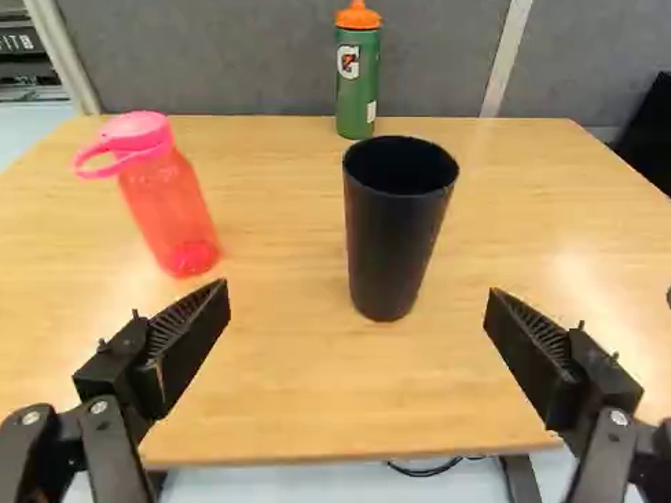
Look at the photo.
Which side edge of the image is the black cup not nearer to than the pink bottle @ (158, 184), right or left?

left

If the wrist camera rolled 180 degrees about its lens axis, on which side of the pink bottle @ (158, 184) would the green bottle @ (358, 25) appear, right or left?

left

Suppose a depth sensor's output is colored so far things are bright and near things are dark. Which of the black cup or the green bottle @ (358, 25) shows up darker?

the black cup

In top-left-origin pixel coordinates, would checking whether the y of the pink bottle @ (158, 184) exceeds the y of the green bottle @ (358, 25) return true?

yes

